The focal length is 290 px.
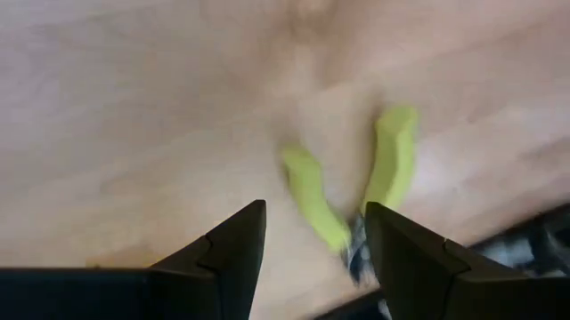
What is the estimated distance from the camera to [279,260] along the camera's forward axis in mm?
198

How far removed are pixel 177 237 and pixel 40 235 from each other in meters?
0.06

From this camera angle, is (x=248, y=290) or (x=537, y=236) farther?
(x=537, y=236)

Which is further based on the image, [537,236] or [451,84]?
[537,236]

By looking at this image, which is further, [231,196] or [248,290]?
[231,196]

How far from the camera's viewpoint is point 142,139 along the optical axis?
0.12 meters

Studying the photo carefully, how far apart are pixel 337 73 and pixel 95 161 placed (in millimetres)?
112

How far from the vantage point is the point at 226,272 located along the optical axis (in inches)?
2.39

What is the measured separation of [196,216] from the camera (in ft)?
0.50

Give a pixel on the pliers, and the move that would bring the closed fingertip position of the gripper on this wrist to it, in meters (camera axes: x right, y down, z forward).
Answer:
(389,164), offset (0.047, -0.018, 0.053)

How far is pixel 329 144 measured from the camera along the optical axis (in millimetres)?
157

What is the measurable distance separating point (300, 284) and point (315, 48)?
0.576 ft

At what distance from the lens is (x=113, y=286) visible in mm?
35

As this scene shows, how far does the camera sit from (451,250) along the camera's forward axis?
6.8 centimetres

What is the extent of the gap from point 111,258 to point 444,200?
23.5cm

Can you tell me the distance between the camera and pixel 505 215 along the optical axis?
28.4 cm

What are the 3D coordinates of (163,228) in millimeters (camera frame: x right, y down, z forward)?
(-64, 34, 148)

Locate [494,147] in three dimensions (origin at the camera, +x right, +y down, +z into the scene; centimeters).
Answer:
(15.7, -1.2, 21.7)
